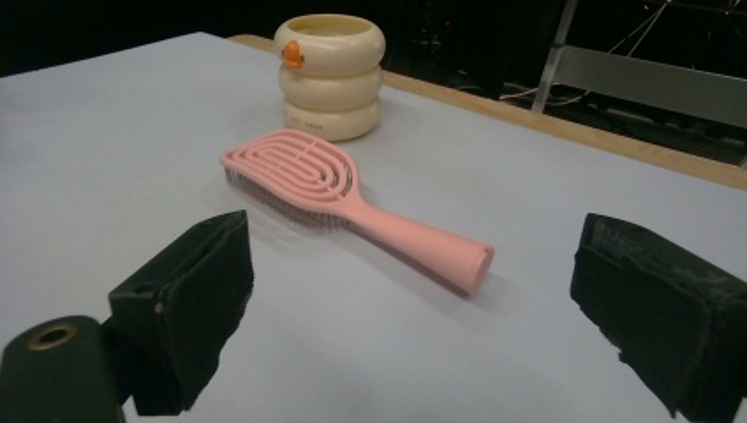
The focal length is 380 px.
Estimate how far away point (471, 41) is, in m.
2.004
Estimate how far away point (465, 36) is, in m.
2.039
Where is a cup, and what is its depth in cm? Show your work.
Position in the image: (330, 46)
Endpoints: (279, 77), (381, 77)
Span in the image = 381 − 279 = 102 px
Actual span ≈ 9.5 cm
Distance = focal length × actual span / span in the image = 380 × 9.5 / 102 = 35.4 cm
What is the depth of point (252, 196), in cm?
31.0
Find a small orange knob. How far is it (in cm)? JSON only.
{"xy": [291, 51], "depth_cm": 32.4}
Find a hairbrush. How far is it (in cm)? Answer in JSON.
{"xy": [291, 164], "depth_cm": 29.5}
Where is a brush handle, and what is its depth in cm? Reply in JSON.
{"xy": [451, 254], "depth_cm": 22.5}
